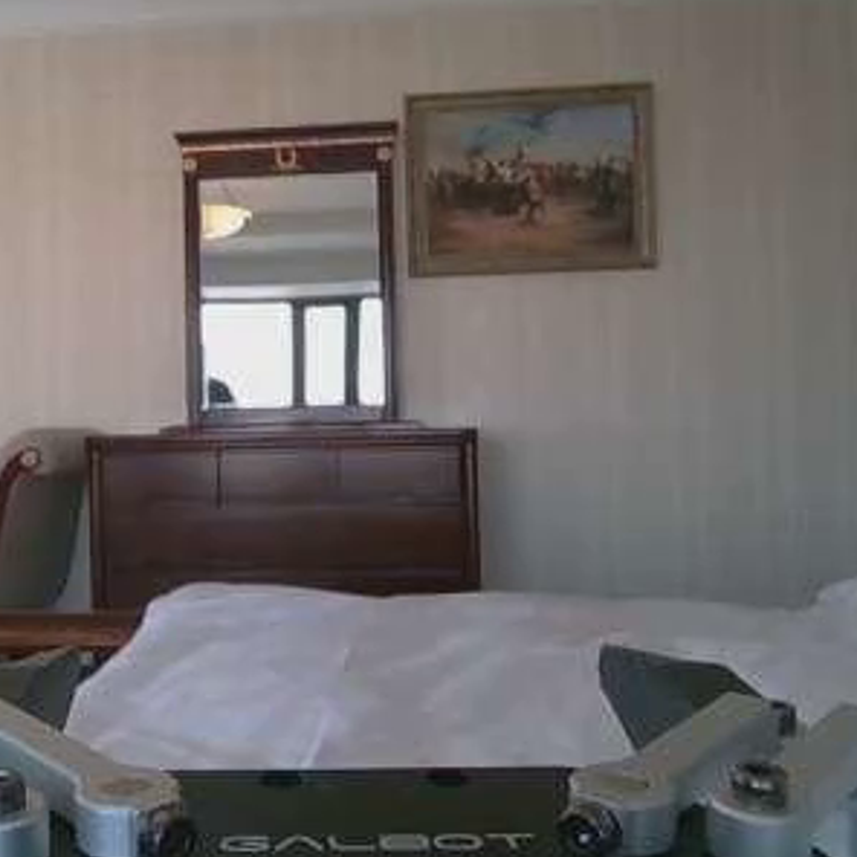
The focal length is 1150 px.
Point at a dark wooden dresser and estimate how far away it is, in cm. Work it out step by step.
Pixel: (296, 508)
Edge pixels: (93, 521), (477, 503)
Size in the image = √((477 − 93)² + (521 − 503)²) = 384 px
Physical size ≈ 113.0 cm
Distance = focal length × physical size ÷ size in the image = 1150 × 113.0 ÷ 384 = 338.4 cm
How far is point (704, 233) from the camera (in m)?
3.661
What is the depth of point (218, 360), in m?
3.805
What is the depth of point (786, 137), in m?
3.634
